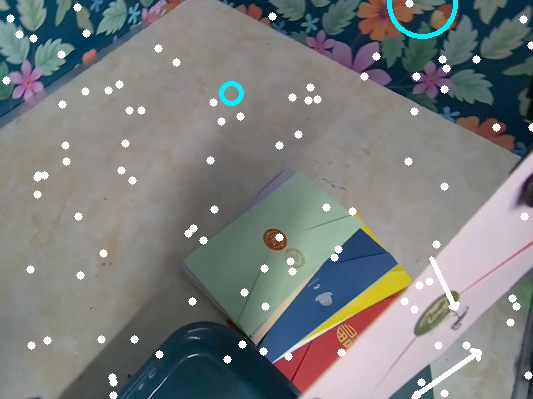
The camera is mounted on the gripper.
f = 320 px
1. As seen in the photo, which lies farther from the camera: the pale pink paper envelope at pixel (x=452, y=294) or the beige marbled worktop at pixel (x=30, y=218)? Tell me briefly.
The beige marbled worktop, I'd say.
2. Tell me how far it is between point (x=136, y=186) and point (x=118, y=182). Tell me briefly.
It comes to 1.0 inches.
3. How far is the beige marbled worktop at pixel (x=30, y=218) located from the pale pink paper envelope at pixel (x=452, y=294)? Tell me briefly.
Estimated: 16.5 inches.
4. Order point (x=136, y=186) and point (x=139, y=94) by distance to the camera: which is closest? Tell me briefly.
The closer one is point (x=136, y=186).
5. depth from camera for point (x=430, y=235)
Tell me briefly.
It's roughly 20.6 inches from the lens.
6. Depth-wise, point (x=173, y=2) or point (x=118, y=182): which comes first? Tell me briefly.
The nearer one is point (x=118, y=182).
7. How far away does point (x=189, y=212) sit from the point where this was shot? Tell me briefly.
Roughly 16.6 inches.
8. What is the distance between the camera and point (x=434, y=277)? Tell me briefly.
Close to 6.7 inches.
